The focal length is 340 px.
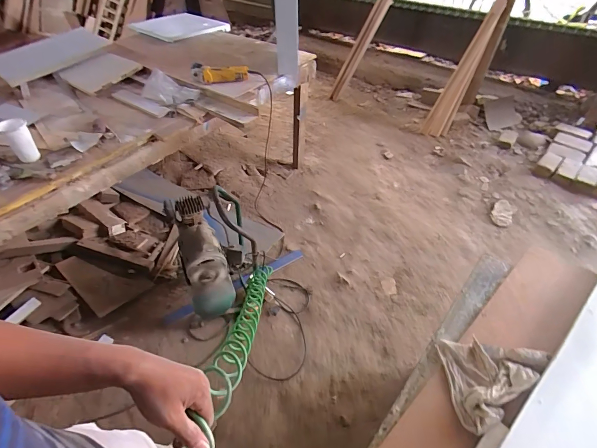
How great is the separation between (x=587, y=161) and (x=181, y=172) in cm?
260.9

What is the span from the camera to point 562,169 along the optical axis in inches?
87.30

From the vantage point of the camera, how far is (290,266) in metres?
1.819

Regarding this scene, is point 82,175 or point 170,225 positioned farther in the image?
point 170,225

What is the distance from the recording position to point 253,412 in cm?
134.6

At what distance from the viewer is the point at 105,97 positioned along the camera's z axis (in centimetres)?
138.6

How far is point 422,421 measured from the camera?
64.9 cm

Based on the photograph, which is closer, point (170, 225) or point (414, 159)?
point (170, 225)

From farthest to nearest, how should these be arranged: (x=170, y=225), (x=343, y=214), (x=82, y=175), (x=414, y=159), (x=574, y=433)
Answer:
1. (x=414, y=159)
2. (x=343, y=214)
3. (x=170, y=225)
4. (x=82, y=175)
5. (x=574, y=433)

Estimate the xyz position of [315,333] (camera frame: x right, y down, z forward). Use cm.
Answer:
(8.1, 51.6, 159.6)

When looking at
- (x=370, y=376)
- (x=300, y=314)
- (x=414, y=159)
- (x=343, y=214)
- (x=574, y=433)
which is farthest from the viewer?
(x=414, y=159)

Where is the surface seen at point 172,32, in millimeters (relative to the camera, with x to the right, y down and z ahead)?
(-868, -1320, 2257)

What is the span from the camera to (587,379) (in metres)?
0.672

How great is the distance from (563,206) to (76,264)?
2.735 metres

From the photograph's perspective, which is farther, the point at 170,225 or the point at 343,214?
the point at 343,214

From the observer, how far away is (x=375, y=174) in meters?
2.323

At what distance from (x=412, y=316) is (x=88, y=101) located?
1.737 m

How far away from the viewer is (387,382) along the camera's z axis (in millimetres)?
1422

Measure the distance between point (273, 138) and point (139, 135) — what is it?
1.501 metres

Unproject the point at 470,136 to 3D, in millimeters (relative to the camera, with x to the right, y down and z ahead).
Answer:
(1313, -673, 2601)

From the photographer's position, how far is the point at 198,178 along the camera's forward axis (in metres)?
2.133

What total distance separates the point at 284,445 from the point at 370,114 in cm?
238.6

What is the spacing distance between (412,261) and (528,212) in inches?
32.94
